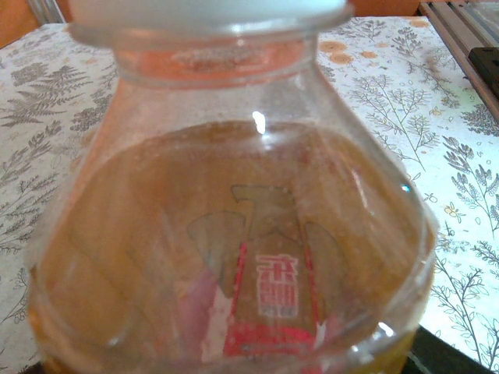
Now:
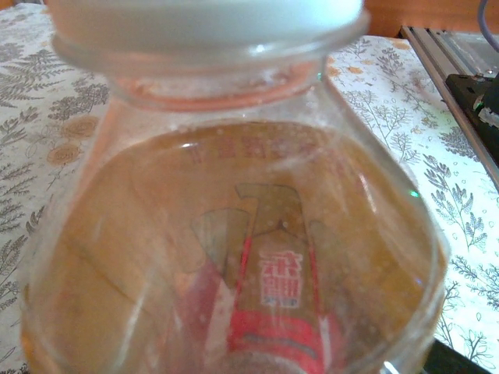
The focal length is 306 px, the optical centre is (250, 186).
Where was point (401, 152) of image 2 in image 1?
[419, 136]
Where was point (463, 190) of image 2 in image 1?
[488, 171]
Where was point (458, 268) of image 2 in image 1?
[481, 254]
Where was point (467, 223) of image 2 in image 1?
[492, 206]
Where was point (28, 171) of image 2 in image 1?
[53, 181]
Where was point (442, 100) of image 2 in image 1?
[465, 76]
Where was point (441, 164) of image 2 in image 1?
[463, 145]
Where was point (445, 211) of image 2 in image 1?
[467, 195]
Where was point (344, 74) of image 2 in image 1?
[357, 60]
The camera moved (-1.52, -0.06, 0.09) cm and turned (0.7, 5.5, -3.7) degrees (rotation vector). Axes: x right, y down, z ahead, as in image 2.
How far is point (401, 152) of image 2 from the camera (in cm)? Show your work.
Same point in image 1: (419, 136)
Lens distortion: small
Corrected for the turn = (419, 136) rotated by (-0.7, -5.5, 3.7) degrees = (385, 152)
Disparity in x = 385 − 401 = -16 px
Pixels from centre = 385 − 250 = 135 px
Depth = (focal length × move right − pixels from centre × move ahead) ÷ disparity = (306 × (-1.52) − 135 × 0.09) ÷ (-16) = (-465.12 − 12.15) ÷ (-16) = -477.27 ÷ (-16) = 29.8 cm
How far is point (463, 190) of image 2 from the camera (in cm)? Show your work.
Same point in image 1: (488, 171)
Lens distortion: small
Corrected for the turn = (488, 171) rotated by (-0.7, -5.5, 3.7) degrees = (444, 189)
Disparity in x = 444 − 463 = -19 px
Pixels from centre = 444 − 250 = 194 px
Depth = (focal length × move right − pixels from centre × move ahead) ÷ disparity = (306 × (-1.52) − 194 × 0.09) ÷ (-19) = (-465.12 − 17.46) ÷ (-19) = -482.58 ÷ (-19) = 25.4 cm
